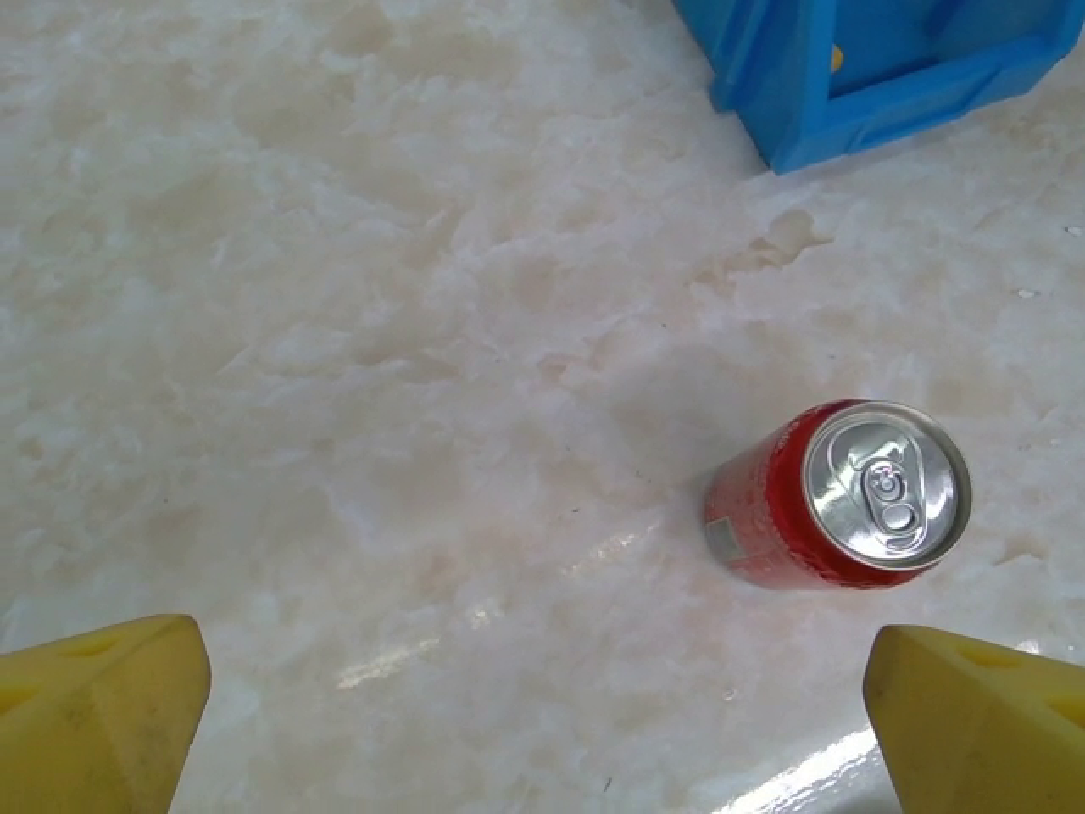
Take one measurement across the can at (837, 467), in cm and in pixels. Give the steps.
Actual size ≈ 6.0 cm
Edges: (837, 401), (837, 585)
Size in pixels = 585 - 401 = 184 px
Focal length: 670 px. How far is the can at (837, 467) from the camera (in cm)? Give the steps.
Distance from the camera = focal length · actual size / size in pixels = 670 · 6.0 / 184 = 21.8 cm
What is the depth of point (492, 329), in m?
0.347
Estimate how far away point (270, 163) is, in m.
0.373
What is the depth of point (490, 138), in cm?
37.7
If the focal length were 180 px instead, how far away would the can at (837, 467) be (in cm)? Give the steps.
Distance from the camera = focal length · actual size / size in pixels = 180 · 6.0 / 184 = 5.9 cm
